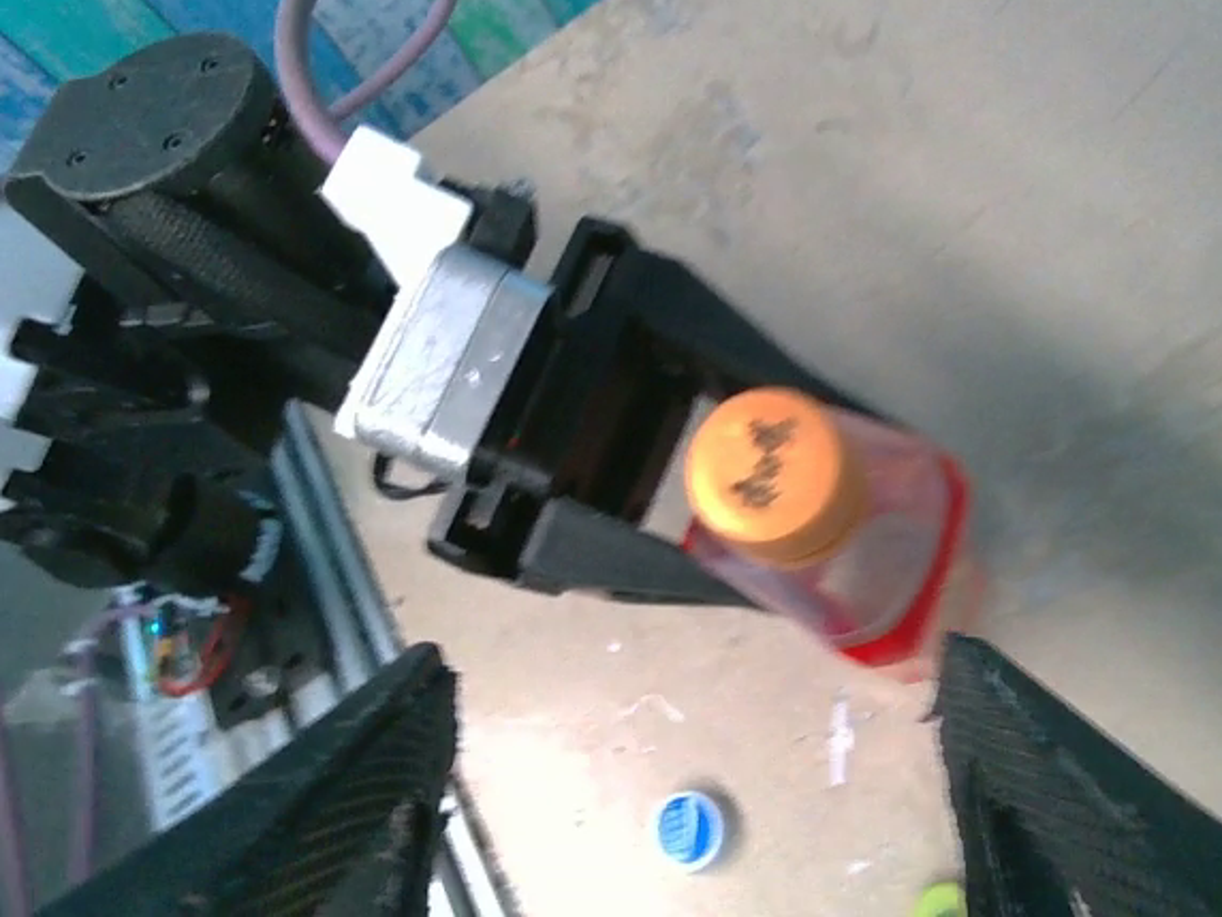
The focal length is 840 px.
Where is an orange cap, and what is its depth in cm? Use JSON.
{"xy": [772, 473], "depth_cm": 14.4}
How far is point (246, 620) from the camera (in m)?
0.453
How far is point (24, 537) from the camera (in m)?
0.361
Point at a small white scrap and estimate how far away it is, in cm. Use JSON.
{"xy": [842, 736], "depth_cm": 34.0}
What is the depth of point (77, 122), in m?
0.207
